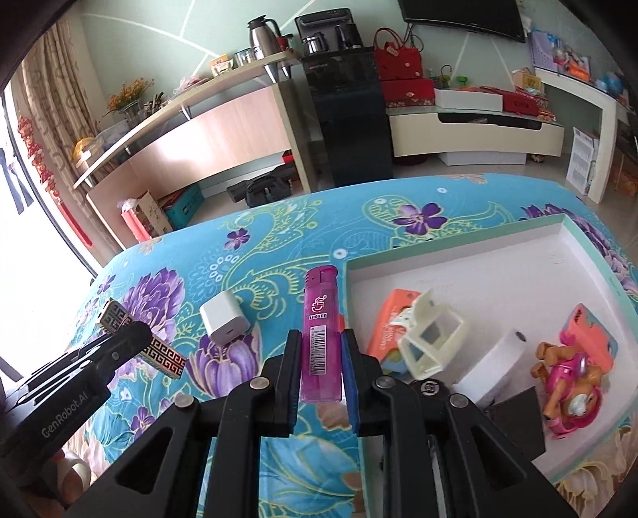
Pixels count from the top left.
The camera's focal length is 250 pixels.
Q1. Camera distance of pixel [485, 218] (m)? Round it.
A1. 0.24

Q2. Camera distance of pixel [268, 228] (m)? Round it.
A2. 0.33

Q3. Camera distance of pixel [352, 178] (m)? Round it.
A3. 1.18

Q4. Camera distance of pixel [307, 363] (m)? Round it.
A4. 0.11

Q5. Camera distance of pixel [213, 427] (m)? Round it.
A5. 0.06

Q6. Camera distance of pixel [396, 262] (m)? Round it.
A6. 0.22

